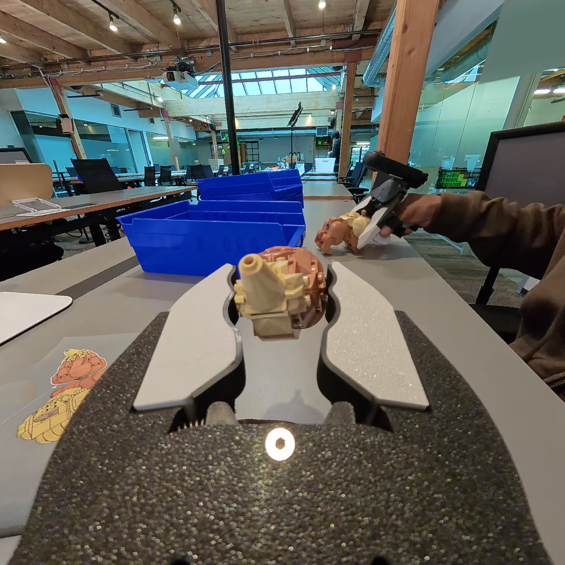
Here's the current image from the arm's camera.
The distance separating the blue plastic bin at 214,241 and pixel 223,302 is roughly 0.303 m.
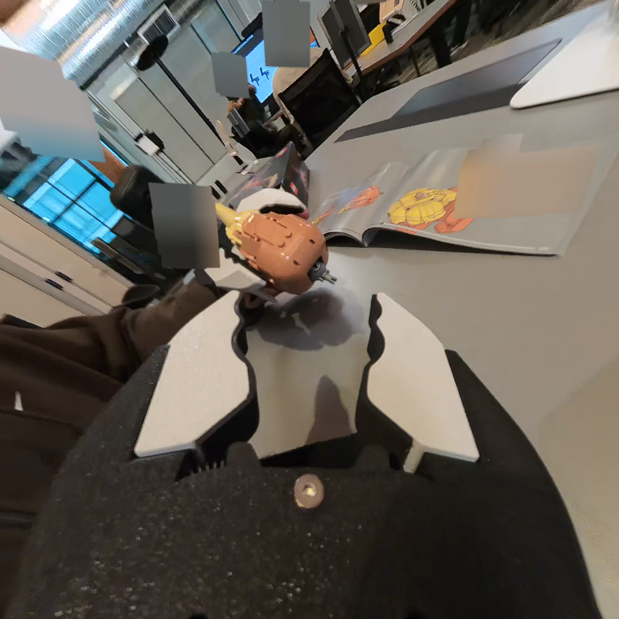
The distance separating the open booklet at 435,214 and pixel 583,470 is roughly 0.209 m.
